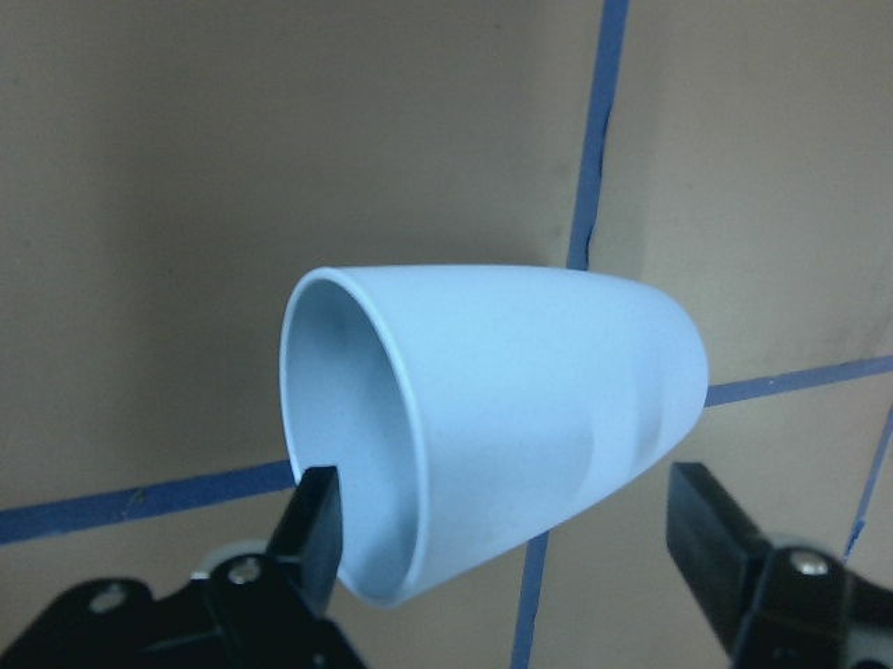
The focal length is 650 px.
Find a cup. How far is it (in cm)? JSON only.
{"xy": [482, 400], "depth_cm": 13.2}
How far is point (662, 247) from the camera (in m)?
0.245
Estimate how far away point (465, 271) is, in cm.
15.8
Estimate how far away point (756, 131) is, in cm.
25.0
